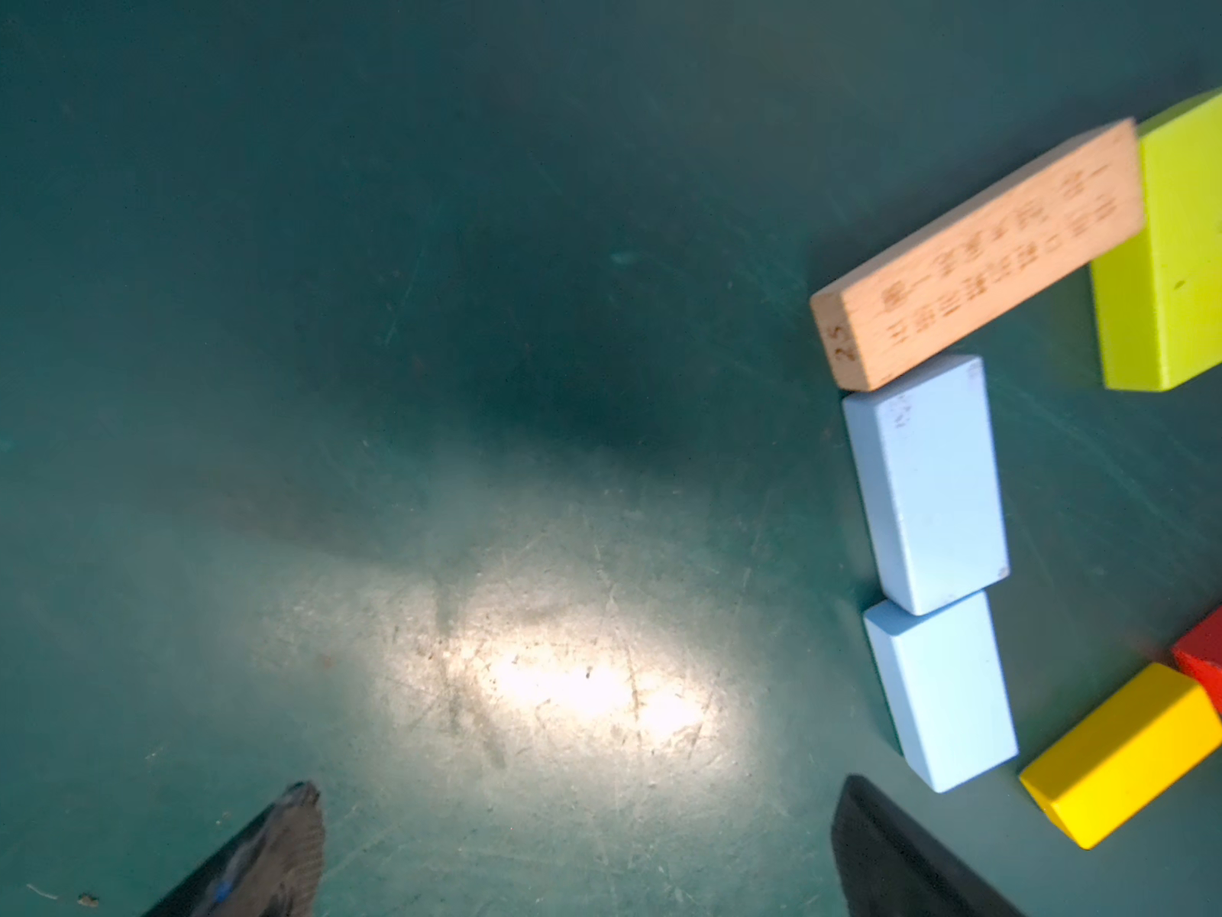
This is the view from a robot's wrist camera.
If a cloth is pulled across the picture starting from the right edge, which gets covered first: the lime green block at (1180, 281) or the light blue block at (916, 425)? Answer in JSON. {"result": "the lime green block"}
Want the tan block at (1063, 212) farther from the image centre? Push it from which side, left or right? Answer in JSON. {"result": "left"}
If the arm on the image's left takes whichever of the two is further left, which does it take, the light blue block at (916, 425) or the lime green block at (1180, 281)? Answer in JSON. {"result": "the light blue block"}
